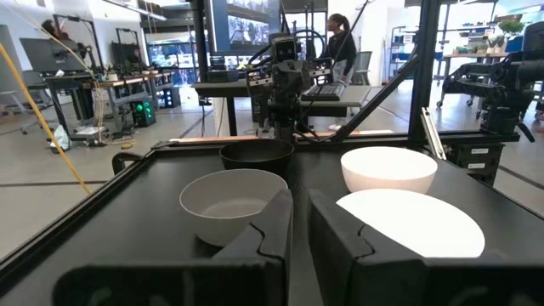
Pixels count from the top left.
Tell me how far it is between the surface at (52, 241) and the surface at (94, 161). Answer: ~3.88 metres.
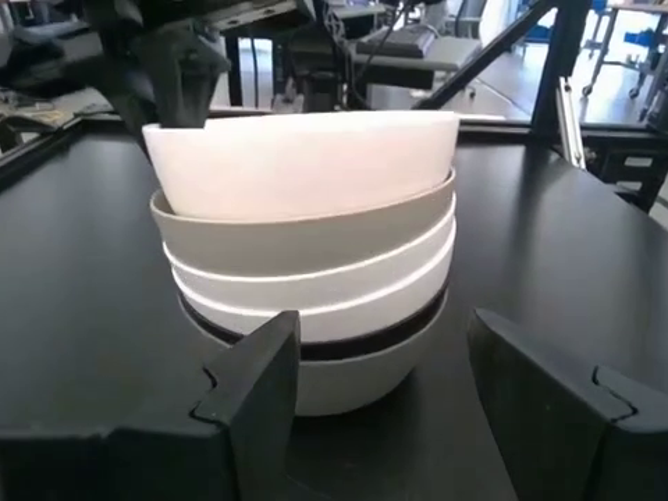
Tell me how far it is between the surface at (24, 206) and the surface at (633, 323). Answer: ~0.58 metres.
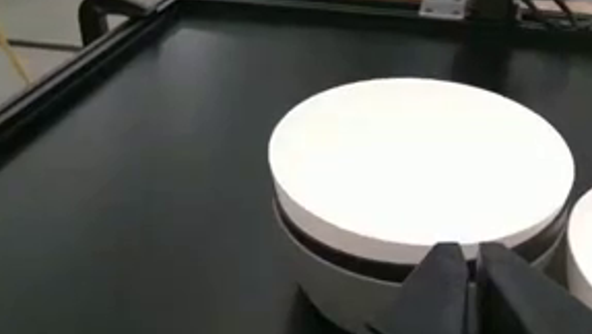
Tell me how far it is between the surface at (277, 318) and the surface at (518, 168). Answer: ~0.16 metres.
